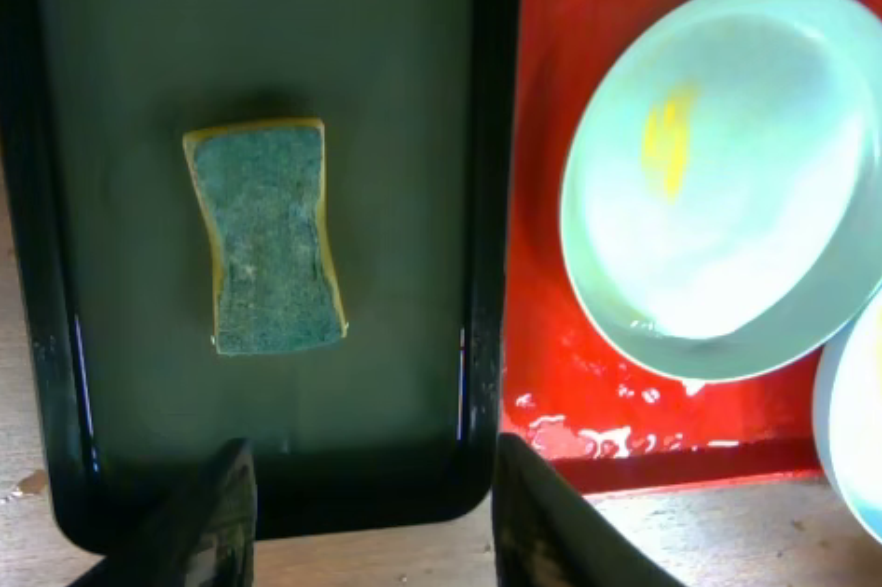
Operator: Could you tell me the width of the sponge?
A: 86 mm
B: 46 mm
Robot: B
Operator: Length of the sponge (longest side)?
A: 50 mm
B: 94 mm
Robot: B
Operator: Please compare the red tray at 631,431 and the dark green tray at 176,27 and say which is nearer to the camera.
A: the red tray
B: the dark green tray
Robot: B
